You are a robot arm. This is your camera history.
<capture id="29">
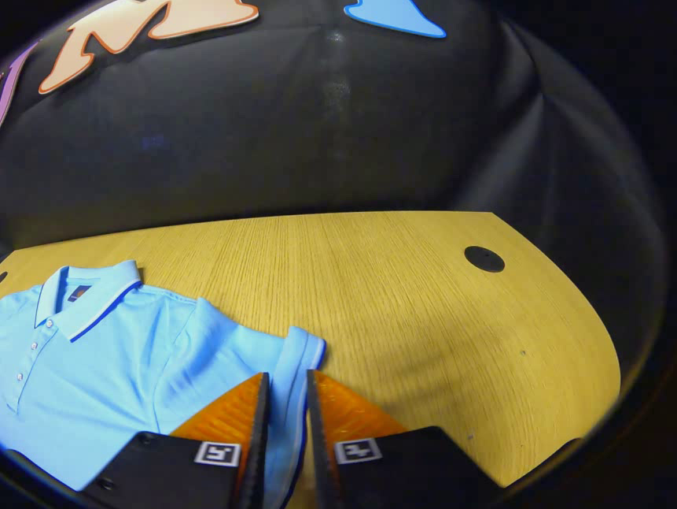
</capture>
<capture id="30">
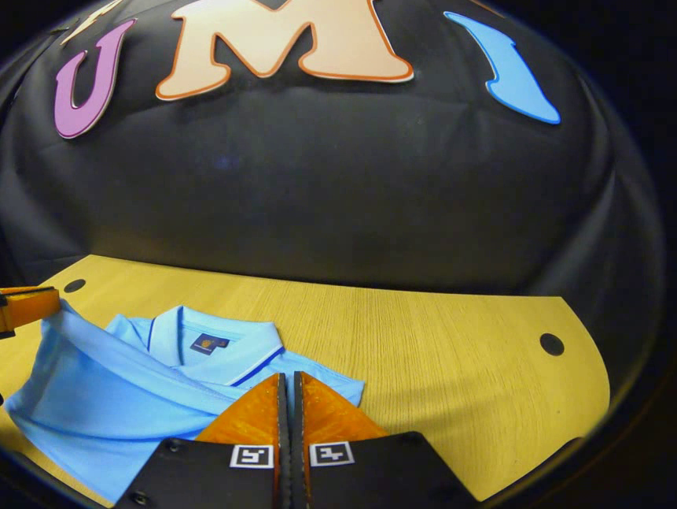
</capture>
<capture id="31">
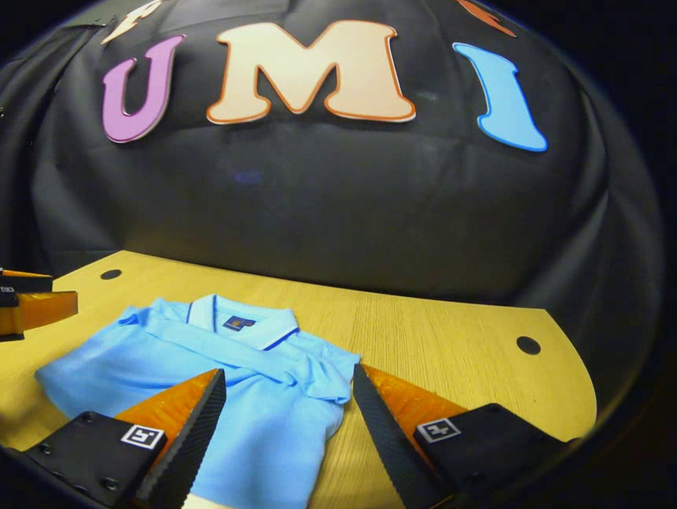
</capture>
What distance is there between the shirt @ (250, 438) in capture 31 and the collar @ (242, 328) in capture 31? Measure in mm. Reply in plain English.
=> My estimate is 197 mm.
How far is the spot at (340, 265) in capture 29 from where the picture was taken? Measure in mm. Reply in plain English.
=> Depth: 260 mm.
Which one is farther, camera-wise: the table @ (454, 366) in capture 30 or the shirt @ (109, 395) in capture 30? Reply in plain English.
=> The table is more distant.
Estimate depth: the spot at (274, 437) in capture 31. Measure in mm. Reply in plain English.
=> The spot at (274, 437) in capture 31 sits about 161 mm away.
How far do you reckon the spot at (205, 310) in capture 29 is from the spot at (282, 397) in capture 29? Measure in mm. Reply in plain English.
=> Straight line: 104 mm.
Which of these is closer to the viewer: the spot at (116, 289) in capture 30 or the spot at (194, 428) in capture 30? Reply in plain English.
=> I'd say the spot at (194, 428) in capture 30.
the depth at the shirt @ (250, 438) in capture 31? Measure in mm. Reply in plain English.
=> Maybe 158 mm.
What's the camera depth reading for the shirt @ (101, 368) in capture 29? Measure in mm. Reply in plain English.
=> 112 mm from the camera.
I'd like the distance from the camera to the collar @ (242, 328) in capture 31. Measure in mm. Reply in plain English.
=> Approximately 331 mm.
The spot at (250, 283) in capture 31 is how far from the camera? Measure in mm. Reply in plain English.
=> That's 475 mm.
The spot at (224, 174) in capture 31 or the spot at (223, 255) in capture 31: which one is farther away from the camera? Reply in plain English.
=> The spot at (223, 255) in capture 31 is the farther one.
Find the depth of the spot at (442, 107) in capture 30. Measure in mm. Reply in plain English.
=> 267 mm, roughly.
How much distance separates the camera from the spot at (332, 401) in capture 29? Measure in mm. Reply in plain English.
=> The depth is 99 mm.
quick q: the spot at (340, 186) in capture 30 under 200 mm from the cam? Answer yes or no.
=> No.
